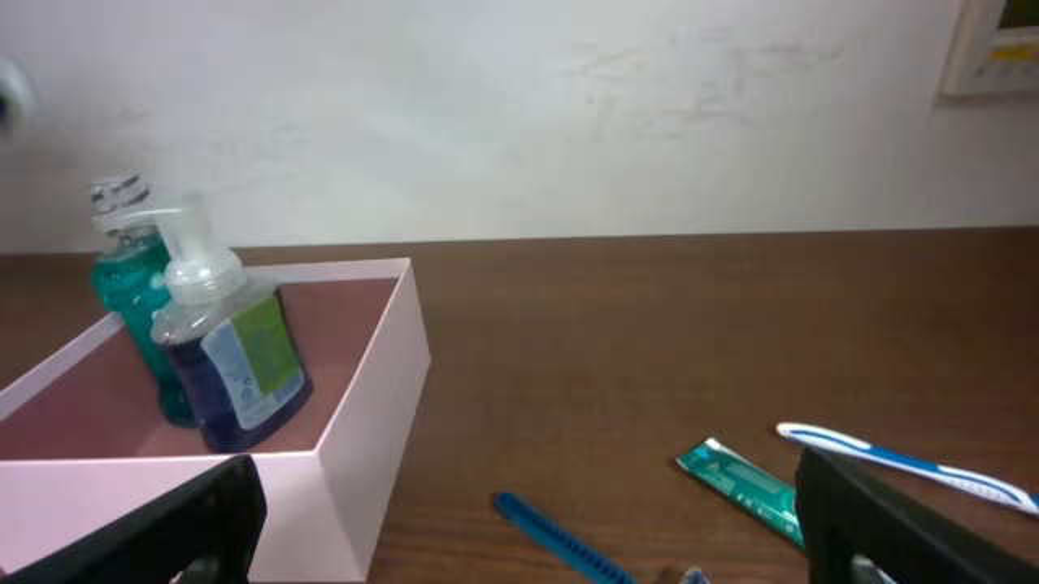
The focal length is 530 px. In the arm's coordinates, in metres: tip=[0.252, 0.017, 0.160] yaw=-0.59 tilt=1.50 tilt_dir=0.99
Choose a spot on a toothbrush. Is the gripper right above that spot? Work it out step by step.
Toothbrush: at (986, 487)
Where the gripper would land: below the picture
Gap right in the picture ≈ 0.236 m
Gap up in the picture ≈ 0.128 m
Picture right, in the arm's axes = (cos(yaw), sin(yaw)) = (cos(-0.59), sin(-0.59)) = (0.831, -0.556)
Picture up, in the arm's axes = (-sin(yaw), cos(yaw)) = (0.556, 0.831)
Move = gap right × picture right + gap up × picture up = 0.236 × (0.831, -0.556) + 0.128 × (0.556, 0.831) = (0.267, -0.025) m
New position = tip + move = (0.252, 0.017) + (0.267, -0.025) = (0.519, -0.008) m
Length of the move = √(0.267² + (-0.025)²) = 0.268 m
Lined up (within 0.02 m)? 0.268 ≥ 0.02, so no
